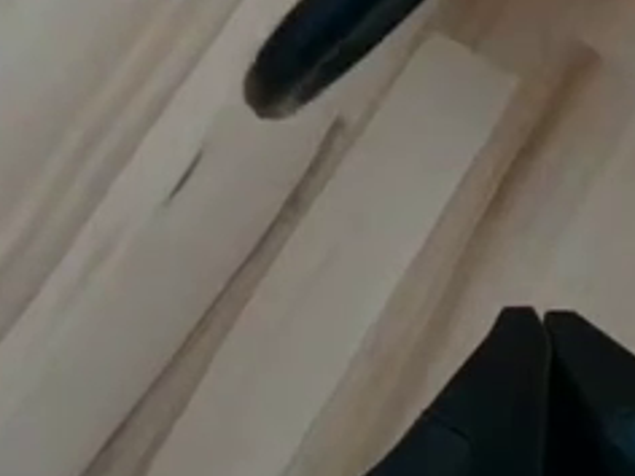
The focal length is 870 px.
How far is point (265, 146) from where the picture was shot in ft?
1.12

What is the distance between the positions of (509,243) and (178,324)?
4.91 inches

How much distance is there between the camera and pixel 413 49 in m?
0.34

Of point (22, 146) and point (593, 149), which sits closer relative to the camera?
point (593, 149)

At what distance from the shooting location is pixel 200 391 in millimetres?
326

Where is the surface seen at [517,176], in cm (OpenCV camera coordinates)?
(7.7, -2.4, 32.5)

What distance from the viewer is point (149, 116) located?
13.76 inches

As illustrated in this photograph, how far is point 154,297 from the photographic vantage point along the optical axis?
33.5 cm

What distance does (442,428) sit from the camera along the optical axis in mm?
72

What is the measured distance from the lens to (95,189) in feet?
1.14

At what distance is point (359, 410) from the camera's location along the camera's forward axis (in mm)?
317

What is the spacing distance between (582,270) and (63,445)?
19.6cm

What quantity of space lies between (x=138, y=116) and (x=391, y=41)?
0.333 feet

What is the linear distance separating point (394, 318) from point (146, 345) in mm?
90

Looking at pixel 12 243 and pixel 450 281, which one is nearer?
pixel 450 281

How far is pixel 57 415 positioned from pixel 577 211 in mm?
202

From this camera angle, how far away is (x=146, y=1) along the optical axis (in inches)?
14.15

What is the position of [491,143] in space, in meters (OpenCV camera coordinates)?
(0.067, -0.036, 0.329)

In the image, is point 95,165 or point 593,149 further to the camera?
point 95,165

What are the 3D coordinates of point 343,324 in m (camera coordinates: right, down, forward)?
(0.010, 0.031, 0.323)

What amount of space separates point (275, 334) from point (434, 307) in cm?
5.8
